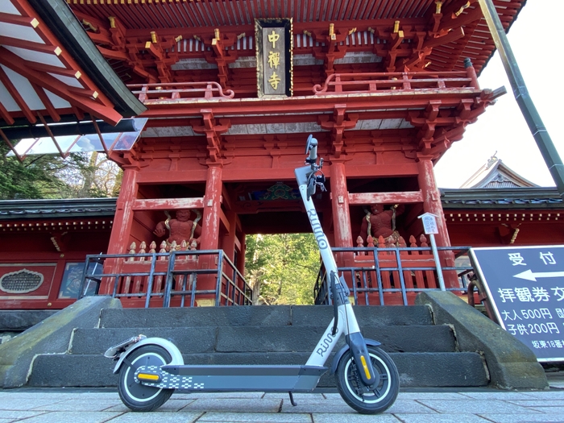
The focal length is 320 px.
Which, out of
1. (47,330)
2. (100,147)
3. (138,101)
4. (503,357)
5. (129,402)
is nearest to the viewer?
(129,402)

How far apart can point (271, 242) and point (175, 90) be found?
13402 millimetres

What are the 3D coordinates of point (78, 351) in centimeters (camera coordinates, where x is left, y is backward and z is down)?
(260, -404, 179)

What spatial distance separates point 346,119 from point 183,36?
4805mm

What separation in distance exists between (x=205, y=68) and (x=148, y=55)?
59.6 inches

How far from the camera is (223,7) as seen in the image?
25.3 ft

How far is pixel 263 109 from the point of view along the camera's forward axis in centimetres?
710

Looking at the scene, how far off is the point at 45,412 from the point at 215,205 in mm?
5340

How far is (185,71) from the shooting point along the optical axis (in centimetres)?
903

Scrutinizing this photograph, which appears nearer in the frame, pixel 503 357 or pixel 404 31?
pixel 503 357

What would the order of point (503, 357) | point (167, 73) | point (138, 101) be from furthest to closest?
point (167, 73)
point (138, 101)
point (503, 357)

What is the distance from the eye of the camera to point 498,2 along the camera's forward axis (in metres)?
7.61

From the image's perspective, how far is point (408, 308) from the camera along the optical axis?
440 cm

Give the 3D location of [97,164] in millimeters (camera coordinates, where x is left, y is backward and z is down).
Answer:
(14345, -24625, -3641)

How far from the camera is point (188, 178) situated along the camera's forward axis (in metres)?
7.71

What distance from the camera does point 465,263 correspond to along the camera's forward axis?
911 cm

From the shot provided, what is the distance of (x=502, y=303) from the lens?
4.18 meters

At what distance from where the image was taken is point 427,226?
6.00m

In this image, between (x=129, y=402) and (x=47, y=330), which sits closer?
(x=129, y=402)

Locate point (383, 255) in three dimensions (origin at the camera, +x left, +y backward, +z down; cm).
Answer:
(-218, -675, 95)

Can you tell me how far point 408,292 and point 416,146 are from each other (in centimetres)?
348

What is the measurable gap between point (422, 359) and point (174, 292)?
156 inches
